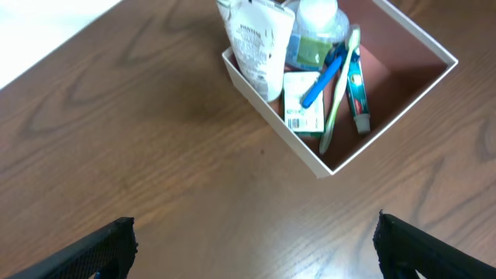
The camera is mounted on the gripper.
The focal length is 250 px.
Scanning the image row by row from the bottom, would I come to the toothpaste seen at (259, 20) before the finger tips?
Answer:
no
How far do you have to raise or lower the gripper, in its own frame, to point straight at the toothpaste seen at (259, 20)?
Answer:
up by 7.0cm
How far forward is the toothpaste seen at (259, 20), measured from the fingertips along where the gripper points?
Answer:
around 15.2cm
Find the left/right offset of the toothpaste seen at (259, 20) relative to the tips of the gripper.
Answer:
right by 0.8cm
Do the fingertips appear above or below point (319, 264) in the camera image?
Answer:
above
